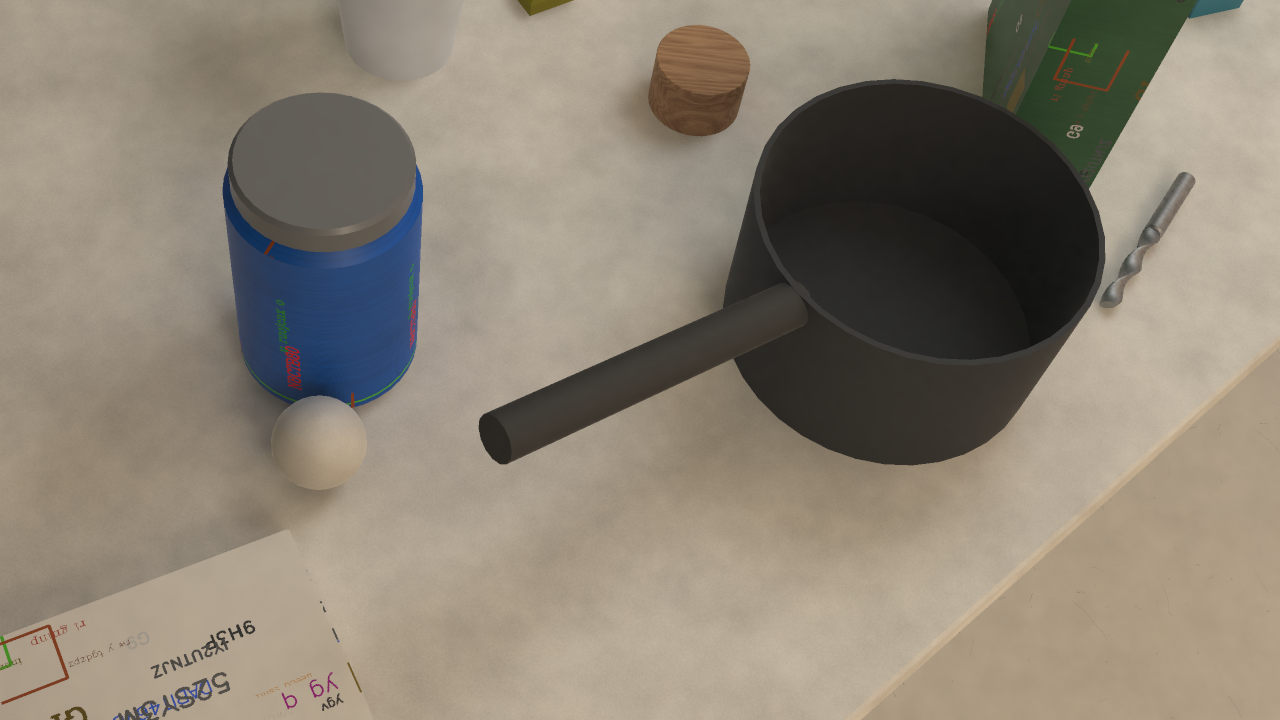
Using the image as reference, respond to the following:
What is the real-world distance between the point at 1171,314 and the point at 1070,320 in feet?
0.433

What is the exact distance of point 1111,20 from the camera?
79.3 centimetres

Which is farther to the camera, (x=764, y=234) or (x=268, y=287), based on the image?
(x=764, y=234)

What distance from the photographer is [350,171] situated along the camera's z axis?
0.687 meters

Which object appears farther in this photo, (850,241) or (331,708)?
(850,241)

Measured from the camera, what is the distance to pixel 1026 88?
84.3cm

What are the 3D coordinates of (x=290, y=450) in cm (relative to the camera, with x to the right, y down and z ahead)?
(-15.5, 4.0, 73.0)

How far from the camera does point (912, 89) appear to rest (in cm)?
82.5

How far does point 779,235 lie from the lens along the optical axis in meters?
0.875

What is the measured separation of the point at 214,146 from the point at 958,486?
42.0cm

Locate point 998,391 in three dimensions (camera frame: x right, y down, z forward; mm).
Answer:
(166, 15, 764)

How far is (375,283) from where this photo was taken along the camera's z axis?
0.705 meters

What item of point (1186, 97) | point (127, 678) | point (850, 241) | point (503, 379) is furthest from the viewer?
point (1186, 97)

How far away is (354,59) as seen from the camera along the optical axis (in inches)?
35.56

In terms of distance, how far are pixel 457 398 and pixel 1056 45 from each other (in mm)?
341

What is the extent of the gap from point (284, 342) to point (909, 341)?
1.045ft

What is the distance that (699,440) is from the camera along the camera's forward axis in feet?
2.635

